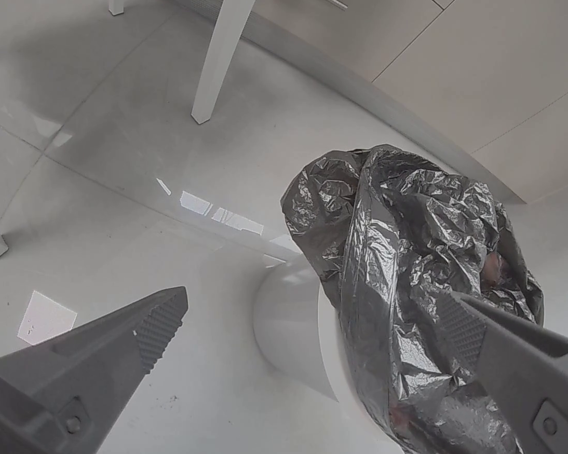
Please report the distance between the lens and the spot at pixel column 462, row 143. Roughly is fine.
61 centimetres
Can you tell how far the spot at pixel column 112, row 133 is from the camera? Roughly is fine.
37 centimetres
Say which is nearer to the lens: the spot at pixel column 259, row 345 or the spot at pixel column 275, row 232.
the spot at pixel column 259, row 345
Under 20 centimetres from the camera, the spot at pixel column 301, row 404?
nope
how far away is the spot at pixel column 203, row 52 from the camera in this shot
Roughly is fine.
48 centimetres
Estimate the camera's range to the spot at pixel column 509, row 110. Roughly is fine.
47 centimetres
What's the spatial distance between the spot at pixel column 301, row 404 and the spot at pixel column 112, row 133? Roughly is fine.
50 centimetres
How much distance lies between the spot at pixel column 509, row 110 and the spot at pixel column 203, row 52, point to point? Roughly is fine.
73 centimetres
